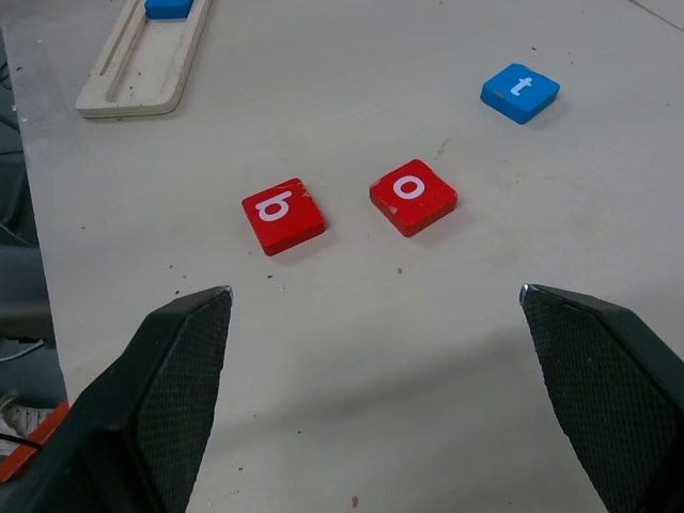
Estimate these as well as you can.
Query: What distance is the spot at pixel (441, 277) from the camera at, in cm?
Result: The depth is 17.7 cm.
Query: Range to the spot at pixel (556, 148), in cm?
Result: That's 20.7 cm.
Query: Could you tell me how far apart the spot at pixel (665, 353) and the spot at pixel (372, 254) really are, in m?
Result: That's roughly 0.126 m.
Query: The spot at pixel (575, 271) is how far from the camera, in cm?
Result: It's roughly 17.1 cm from the lens.
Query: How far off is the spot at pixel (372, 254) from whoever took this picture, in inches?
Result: Close to 7.3 in.
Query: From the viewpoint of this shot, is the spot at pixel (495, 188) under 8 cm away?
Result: no
